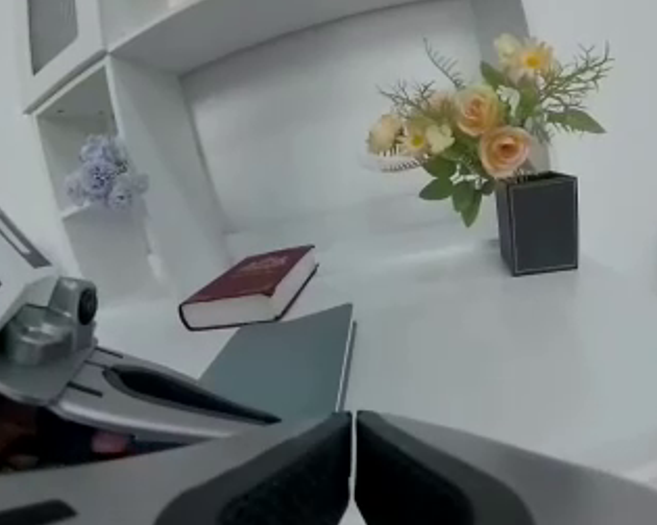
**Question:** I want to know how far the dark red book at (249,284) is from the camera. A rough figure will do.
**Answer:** 46 cm

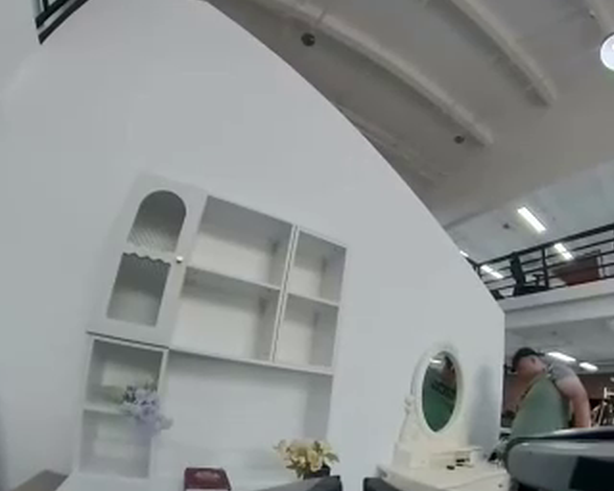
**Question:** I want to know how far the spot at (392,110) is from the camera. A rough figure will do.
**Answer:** 521 cm

